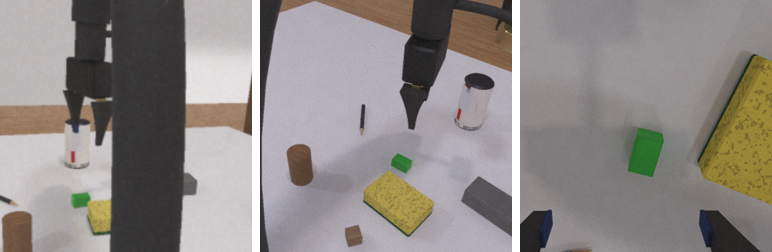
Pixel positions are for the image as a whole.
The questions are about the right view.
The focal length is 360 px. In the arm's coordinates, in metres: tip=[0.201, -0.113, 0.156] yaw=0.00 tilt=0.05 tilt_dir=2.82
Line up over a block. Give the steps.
Block: at (645, 152)
Going straight down, the gripper lands at: (633, 131)
Error right in the picture ≈ 0.011 m
Error up in the picture ≈ -0.011 m
Picture right, in the arm's axes = (cos(yaw), sin(yaw)) = (cos(0.00), sin(0.00)) = (1.000, 0.000)
Picture up, in the arm's axes = (-sin(yaw), cos(yaw)) = (0.000, 1.000)
Move = error right · picture right + error up · picture up = 0.011 · (1.000, 0.000) + (-0.011) · (0.000, 1.000) = (0.011, -0.011) m
Goal = tip + move = (0.201, -0.113) + (0.011, -0.011) = (0.212, -0.124) m
Distance to move = √(0.011² + (-0.011)²) = 0.016 m
Lined up before moving (within 0.02 m)? 0.016 < 0.02, so yes
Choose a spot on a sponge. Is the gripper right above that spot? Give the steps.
Sponge: at (766, 129)
Going straight down, the gripper lands at: (633, 131)
Error right in the picture ≈ 0.105 m
Error up in the picture ≈ 0.015 m
Picture right, in the arm's axes = (cos(yaw), sin(yaw)) = (cos(0.00), sin(0.00)) = (1.000, 0.000)
Picture up, in the arm's axes = (-sin(yaw), cos(yaw)) = (0.000, 1.000)
Move = error right · picture right + error up · picture up = 0.105 · (1.000, 0.000) + 0.015 · (0.000, 1.000) = (0.105, 0.015) m
Goal = tip + move = (0.201, -0.113) + (0.105, 0.015) = (0.306, -0.098) m
Distance to move = √(0.105² + 0.015²) = 0.106 m
Lined up (within 0.02 m)? 0.106 ≥ 0.02, so no
